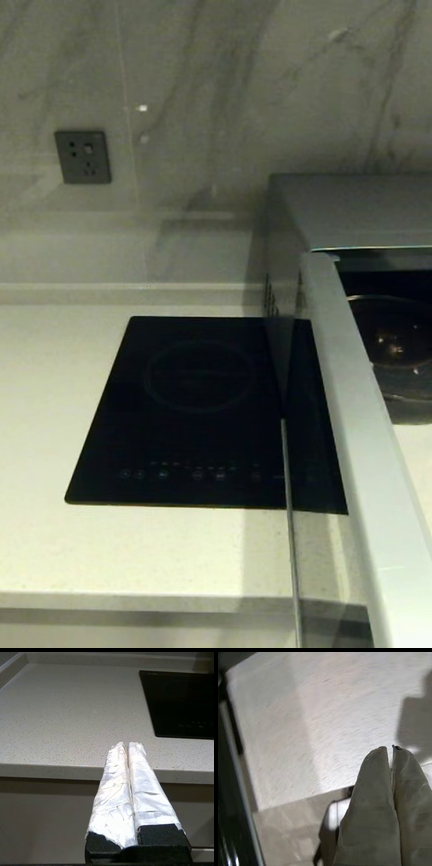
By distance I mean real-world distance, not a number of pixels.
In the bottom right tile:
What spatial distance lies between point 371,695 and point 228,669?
234 millimetres

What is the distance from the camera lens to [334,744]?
38.1 centimetres

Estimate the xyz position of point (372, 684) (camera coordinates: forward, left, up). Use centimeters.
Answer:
(34.8, -6.1, 9.4)

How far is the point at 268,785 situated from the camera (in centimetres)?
44.1

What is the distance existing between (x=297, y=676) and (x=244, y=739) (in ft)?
0.436

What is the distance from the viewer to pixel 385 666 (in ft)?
1.107

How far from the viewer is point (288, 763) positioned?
42.0 centimetres

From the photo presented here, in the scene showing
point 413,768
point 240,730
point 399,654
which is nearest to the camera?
point 413,768

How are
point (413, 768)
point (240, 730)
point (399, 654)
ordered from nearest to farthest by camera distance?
1. point (413, 768)
2. point (399, 654)
3. point (240, 730)

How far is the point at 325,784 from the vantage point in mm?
394

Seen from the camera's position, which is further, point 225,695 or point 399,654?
point 225,695

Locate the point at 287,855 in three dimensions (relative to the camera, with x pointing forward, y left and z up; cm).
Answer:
(140.4, 18.2, -48.8)

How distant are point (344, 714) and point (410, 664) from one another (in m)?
0.104

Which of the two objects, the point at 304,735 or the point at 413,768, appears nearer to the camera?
the point at 413,768

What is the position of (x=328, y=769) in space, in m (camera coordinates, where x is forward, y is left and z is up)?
(0.390, -0.006, -0.015)

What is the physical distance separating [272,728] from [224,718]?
9.2 centimetres

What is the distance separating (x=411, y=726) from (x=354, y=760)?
3.50 inches

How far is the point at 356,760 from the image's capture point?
369 mm

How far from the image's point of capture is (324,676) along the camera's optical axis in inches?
14.86

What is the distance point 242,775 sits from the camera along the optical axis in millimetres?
463

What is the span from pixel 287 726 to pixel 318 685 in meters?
0.077

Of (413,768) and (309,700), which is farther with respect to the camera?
(309,700)

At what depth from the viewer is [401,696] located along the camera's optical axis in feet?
1.089
